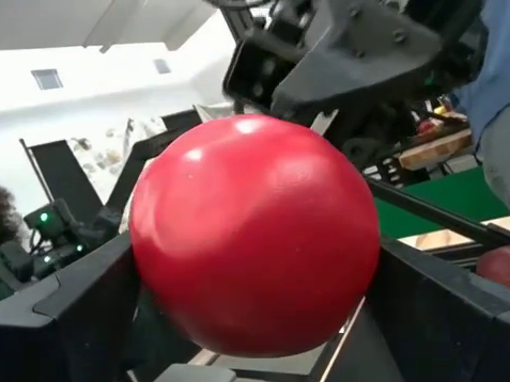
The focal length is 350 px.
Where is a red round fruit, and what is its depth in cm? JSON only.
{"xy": [255, 233], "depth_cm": 7.9}
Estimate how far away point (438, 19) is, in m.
0.163
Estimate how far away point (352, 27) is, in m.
0.159
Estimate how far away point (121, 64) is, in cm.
379.2
